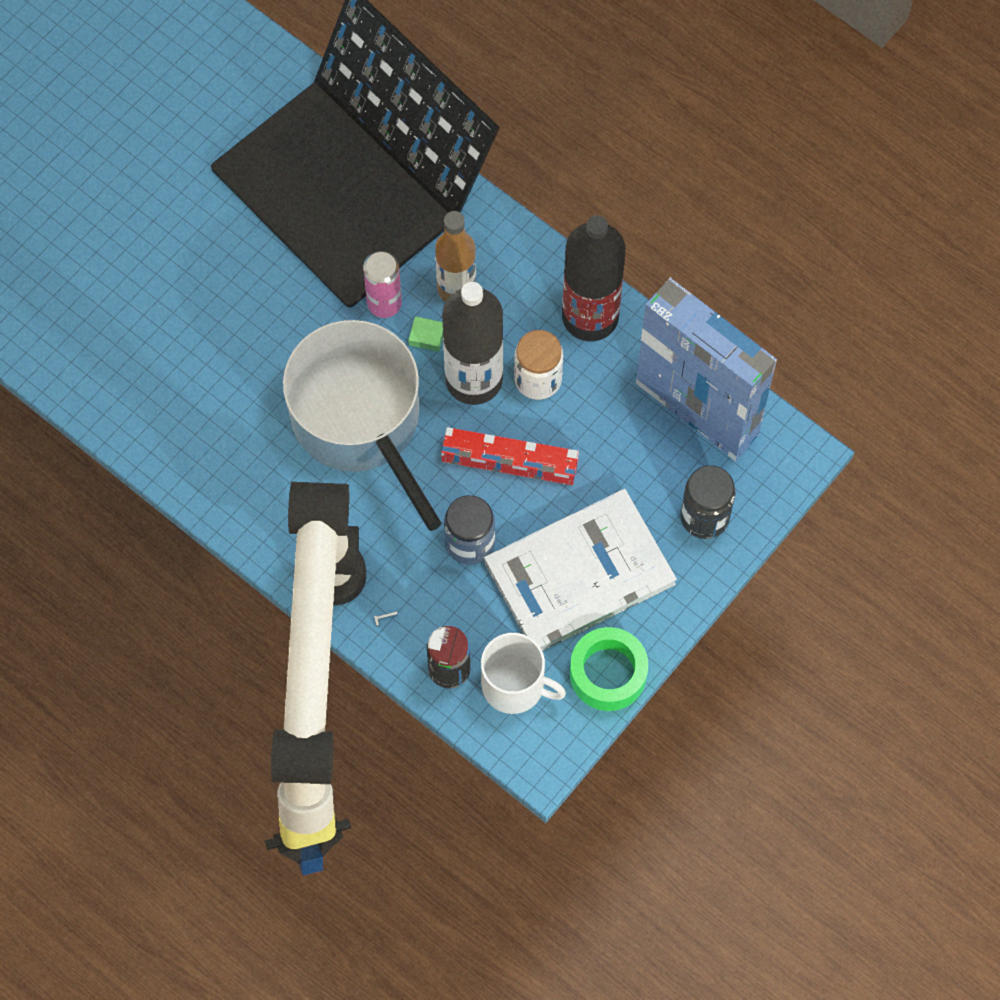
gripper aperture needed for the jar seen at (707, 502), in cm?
7 cm
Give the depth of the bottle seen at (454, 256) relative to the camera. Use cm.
402 cm
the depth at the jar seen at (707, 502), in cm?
391 cm
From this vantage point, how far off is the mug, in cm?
395 cm
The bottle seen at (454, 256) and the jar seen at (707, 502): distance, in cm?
53 cm
